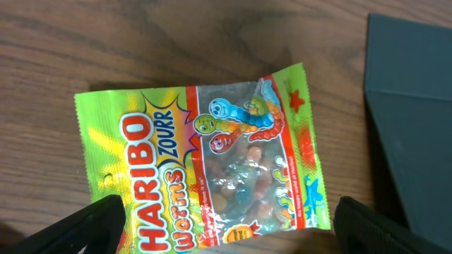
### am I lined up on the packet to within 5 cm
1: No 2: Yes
2

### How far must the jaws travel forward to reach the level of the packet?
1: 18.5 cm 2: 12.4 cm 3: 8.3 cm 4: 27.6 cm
3

